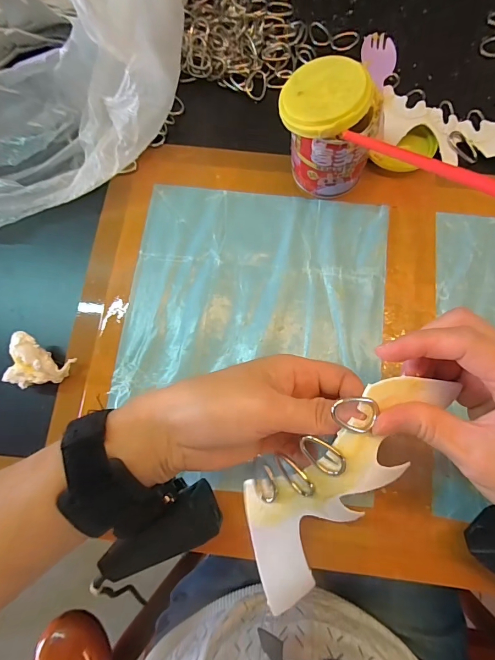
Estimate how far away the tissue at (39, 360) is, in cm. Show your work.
Edges: (9, 344), (68, 375)
True size ≈ 5.2 cm
Size in the image = sqrt((68 - 9)^2 + (375 - 344)^2) = 67 px
Focal length ≈ 360 px
Depth = focal length * true size / size in the image = 360 * 5.2 / 67 = 27.9 cm
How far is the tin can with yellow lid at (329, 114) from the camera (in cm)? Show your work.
Edges: (330, 55), (330, 198)
True size ≈ 11.4 cm
Size in the image = 198 - 55 = 143 px
Depth = focal length * true size / size in the image = 360 * 11.4 / 143 = 28.7 cm
